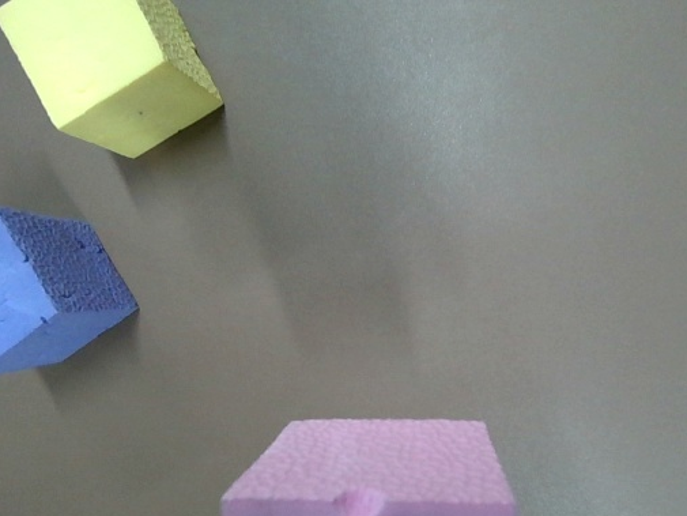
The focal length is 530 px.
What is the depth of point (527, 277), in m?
0.29
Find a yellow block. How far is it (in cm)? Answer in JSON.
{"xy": [117, 74], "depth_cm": 23.4}
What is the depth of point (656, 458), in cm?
29.1
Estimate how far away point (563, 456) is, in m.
0.29
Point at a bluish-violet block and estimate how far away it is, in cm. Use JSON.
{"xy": [51, 289], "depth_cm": 24.9}
